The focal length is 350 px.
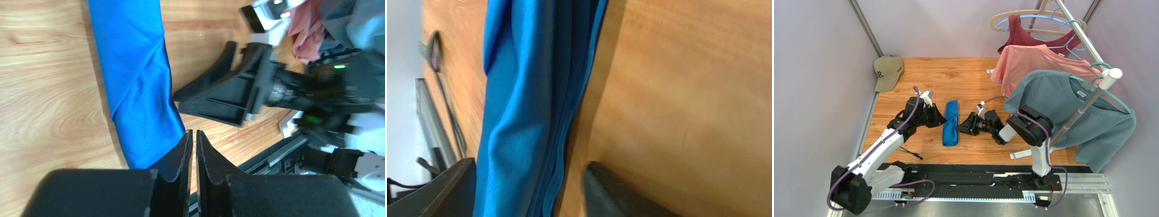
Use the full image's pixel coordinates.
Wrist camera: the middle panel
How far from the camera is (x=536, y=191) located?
0.544ft

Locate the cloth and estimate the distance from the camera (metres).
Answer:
(528, 97), 0.140 metres

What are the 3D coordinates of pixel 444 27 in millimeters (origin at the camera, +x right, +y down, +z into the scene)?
(-160, -97, 400)

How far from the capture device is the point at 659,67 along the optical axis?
119 millimetres

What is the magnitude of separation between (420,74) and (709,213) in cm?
64.4

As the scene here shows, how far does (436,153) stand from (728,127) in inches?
18.42

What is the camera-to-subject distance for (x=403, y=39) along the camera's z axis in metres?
0.595

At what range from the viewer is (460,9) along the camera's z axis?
1.078 ft

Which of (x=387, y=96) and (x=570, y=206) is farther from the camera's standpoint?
(x=387, y=96)

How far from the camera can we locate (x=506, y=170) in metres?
0.152

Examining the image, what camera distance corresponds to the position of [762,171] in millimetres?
93

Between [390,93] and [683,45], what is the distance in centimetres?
65.3

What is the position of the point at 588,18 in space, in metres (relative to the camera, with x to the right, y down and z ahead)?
(0.003, -0.035, 0.141)

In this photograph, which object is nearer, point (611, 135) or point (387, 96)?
point (611, 135)

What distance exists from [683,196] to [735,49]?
0.154 ft

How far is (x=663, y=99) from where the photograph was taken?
4.68 inches

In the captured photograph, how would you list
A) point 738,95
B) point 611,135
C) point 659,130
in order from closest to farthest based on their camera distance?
point 738,95 < point 659,130 < point 611,135

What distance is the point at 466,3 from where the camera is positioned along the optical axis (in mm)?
308
